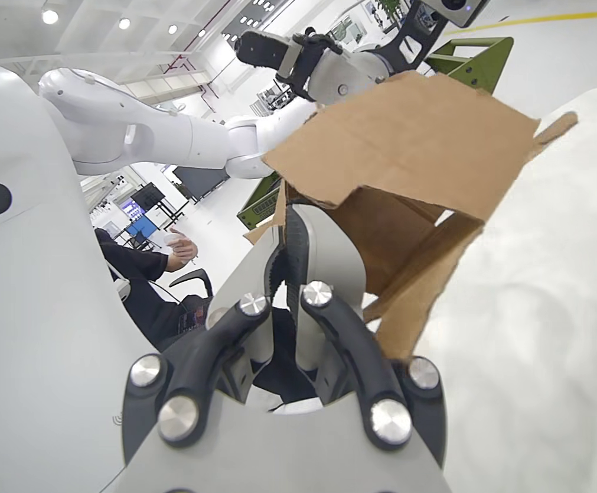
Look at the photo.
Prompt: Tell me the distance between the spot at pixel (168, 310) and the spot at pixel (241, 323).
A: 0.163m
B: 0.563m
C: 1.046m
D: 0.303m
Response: C

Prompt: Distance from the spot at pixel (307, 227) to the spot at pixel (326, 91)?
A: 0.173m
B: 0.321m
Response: A

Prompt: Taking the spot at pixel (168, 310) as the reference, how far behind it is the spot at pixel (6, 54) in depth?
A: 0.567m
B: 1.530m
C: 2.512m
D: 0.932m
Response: C

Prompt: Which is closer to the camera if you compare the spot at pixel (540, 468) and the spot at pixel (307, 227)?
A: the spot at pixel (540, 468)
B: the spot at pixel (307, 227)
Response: B

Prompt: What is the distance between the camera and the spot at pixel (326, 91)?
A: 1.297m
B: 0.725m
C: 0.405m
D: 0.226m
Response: D

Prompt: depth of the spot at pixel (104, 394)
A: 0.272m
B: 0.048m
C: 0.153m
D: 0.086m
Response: A

